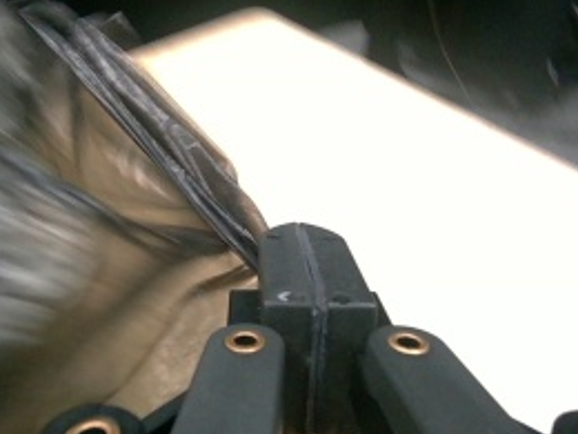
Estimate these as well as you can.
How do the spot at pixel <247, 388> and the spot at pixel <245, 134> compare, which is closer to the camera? The spot at pixel <247, 388>
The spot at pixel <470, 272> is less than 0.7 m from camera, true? Yes
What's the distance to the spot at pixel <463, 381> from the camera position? 0.065 m
